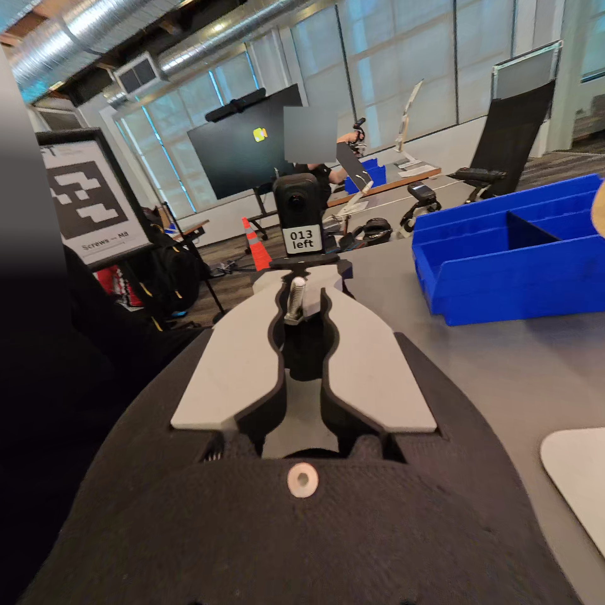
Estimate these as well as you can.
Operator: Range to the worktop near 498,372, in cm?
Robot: 26.5 cm
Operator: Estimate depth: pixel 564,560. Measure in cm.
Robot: 14.9 cm
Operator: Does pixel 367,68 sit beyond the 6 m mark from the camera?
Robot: no
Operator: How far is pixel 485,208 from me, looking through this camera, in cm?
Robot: 42.6 cm
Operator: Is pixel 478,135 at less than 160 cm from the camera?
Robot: no
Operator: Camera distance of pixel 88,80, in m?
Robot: 4.151 m
